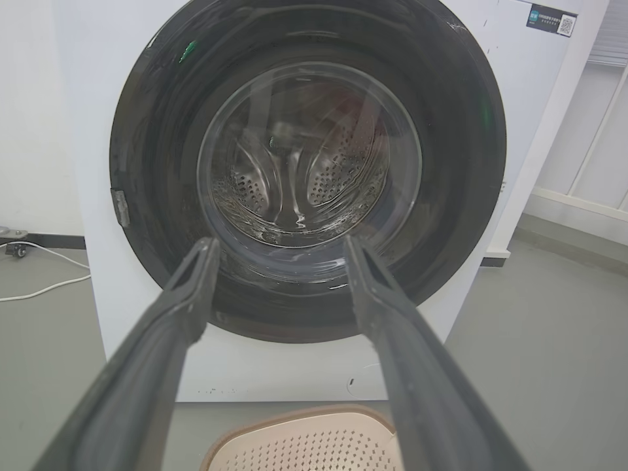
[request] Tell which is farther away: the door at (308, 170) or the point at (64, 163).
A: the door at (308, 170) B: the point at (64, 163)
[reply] B
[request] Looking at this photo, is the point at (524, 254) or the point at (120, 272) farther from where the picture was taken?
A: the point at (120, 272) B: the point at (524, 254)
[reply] B
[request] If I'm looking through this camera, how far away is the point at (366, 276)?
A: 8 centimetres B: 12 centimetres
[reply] A
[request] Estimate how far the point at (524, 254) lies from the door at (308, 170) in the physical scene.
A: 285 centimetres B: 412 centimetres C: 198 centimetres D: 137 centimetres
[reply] D
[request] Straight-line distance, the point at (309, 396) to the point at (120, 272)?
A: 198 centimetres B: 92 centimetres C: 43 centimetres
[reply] C
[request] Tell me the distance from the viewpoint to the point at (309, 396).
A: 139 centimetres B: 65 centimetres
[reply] B
